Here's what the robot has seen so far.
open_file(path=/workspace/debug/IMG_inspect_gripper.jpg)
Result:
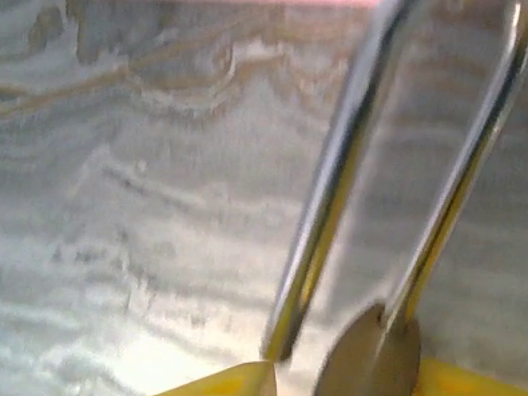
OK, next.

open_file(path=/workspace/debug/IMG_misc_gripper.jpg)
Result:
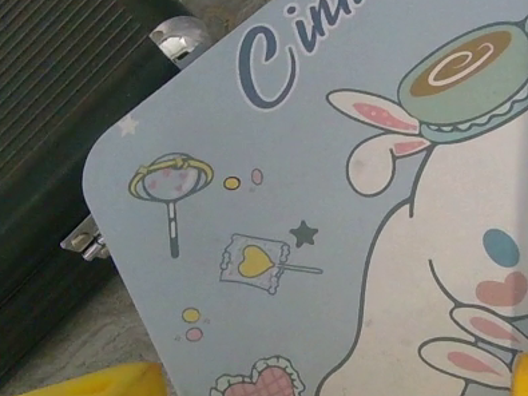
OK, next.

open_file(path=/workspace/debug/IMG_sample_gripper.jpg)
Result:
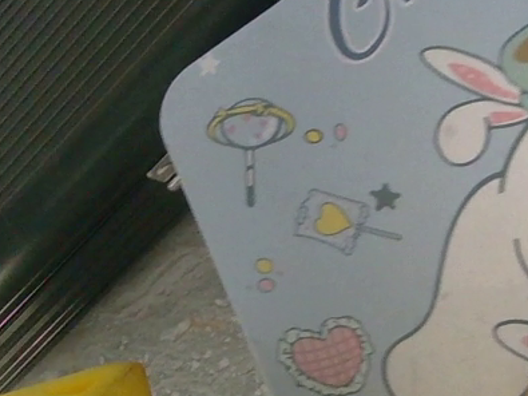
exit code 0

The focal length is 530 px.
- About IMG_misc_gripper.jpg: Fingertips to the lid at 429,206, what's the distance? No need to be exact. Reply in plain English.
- The gap from the gripper tips to the lid at 429,206 is around 38 mm.
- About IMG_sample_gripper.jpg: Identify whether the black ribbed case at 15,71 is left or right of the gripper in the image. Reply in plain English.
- To bring the tool in line with the black ribbed case at 15,71, nudge it left.
